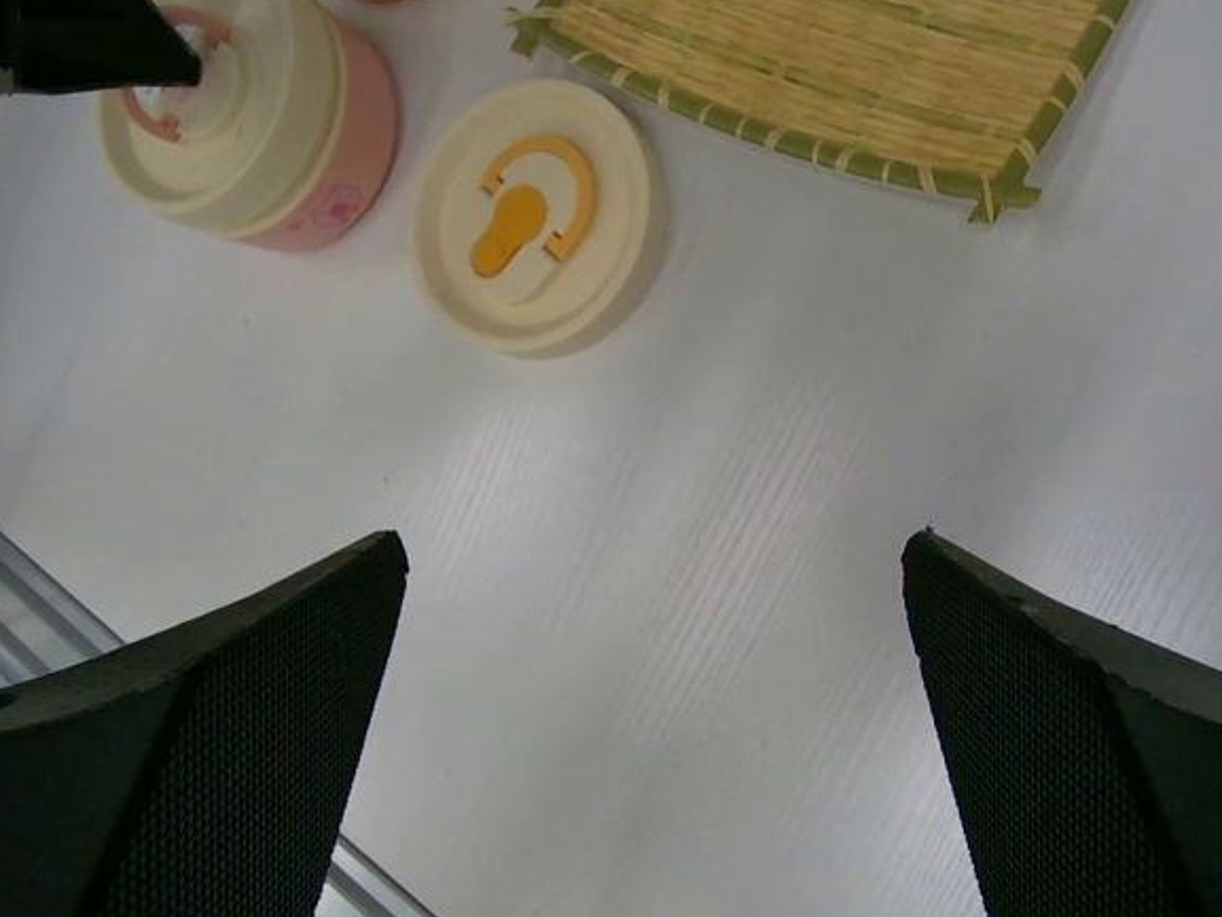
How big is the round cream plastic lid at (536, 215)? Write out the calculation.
Actual size ≈ 11.6 cm
Edge pixels: (536, 79), (536, 354)
Size in pixels = 354 − 79 = 275 px
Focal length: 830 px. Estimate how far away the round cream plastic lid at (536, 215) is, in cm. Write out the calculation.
Depth = focal length × actual size / size in pixels = 830 × 11.6 / 275 = 35.0 cm
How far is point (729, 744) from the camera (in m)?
0.320
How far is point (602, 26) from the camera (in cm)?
33.6
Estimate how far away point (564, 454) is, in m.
0.351
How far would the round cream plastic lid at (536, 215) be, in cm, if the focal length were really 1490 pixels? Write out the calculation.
Depth = focal length × actual size / size in pixels = 1490 × 11.6 / 275 = 62.9 cm
